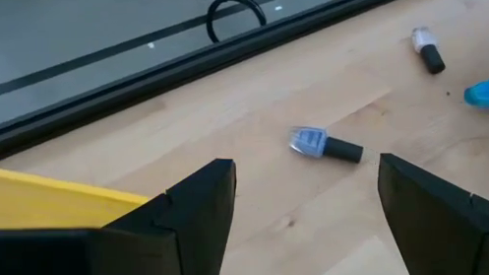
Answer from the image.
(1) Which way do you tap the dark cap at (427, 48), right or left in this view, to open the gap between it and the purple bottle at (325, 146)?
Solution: right
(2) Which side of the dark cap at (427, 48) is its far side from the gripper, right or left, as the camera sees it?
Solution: right
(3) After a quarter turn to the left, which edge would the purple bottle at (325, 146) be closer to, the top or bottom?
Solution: top
